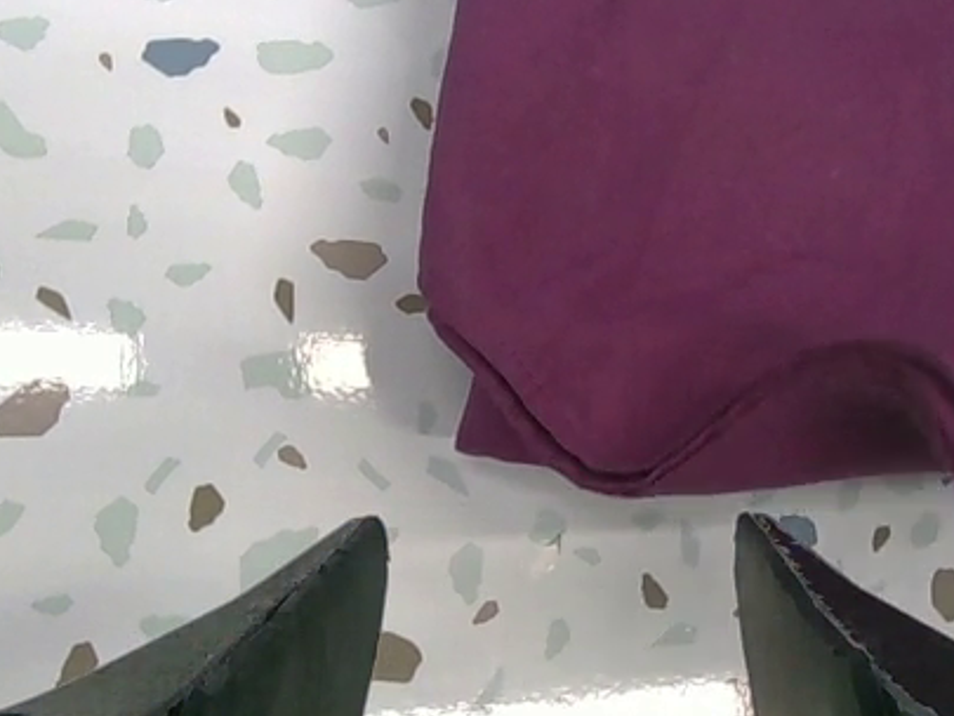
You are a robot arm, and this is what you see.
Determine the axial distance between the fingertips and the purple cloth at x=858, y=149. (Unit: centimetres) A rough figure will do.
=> 17
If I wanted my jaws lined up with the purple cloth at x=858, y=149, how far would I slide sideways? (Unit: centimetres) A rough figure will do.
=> right by 9
